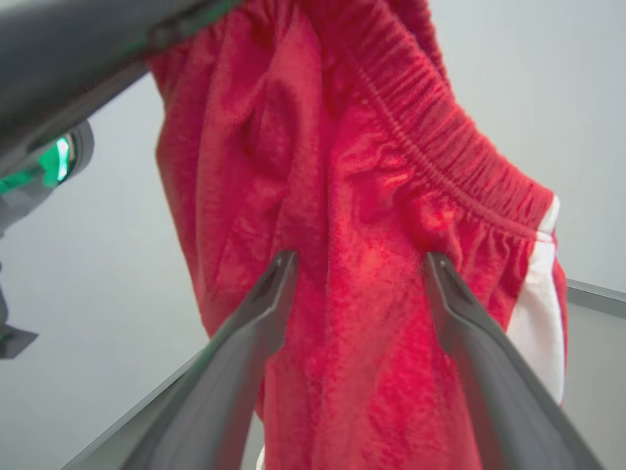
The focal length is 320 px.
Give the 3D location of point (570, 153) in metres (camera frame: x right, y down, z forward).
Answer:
(0.422, -0.135, 0.472)

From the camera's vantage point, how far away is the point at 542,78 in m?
0.448

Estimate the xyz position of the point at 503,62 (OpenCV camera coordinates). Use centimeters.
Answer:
(30.5, -27.8, 47.4)

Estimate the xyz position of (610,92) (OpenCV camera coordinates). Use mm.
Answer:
(427, -206, 401)

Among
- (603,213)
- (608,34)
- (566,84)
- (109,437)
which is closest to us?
(608,34)

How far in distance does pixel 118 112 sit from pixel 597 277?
84.4 centimetres

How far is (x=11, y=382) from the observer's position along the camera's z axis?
461mm

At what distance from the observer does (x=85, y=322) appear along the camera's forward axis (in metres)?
0.505

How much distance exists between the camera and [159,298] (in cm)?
57.7

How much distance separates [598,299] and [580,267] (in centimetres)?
8.7

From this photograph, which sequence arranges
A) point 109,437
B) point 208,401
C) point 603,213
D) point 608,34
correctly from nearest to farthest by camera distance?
point 208,401, point 608,34, point 603,213, point 109,437

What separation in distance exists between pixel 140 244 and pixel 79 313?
0.417 feet

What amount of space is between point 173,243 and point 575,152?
2.248 ft

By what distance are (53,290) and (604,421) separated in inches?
32.83

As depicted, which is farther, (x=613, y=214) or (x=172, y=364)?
(x=172, y=364)

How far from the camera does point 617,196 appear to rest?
0.456m

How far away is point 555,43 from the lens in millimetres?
416

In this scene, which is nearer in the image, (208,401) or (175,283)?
(208,401)

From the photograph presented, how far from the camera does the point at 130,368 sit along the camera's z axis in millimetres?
570

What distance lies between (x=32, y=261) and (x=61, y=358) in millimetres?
153

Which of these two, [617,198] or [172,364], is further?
[172,364]

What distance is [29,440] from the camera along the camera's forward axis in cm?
49.1

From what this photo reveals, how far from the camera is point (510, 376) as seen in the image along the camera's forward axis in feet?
0.198
